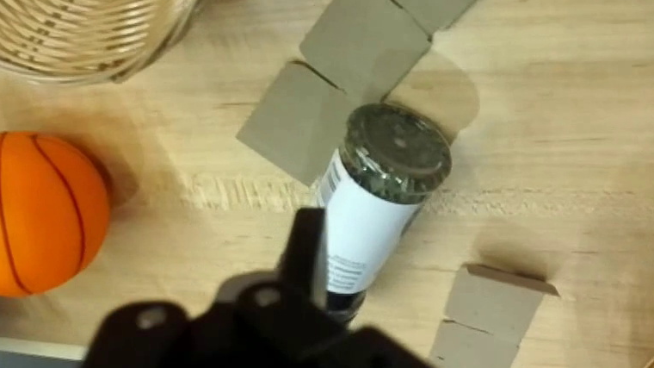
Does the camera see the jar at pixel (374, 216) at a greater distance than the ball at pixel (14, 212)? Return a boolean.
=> false
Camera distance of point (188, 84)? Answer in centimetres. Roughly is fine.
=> ~32 cm
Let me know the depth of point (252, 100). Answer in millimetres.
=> ~316 mm
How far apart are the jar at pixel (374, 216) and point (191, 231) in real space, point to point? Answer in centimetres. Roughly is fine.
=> ~16 cm
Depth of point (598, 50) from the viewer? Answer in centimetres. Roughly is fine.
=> ~24 cm
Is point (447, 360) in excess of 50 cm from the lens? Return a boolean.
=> false
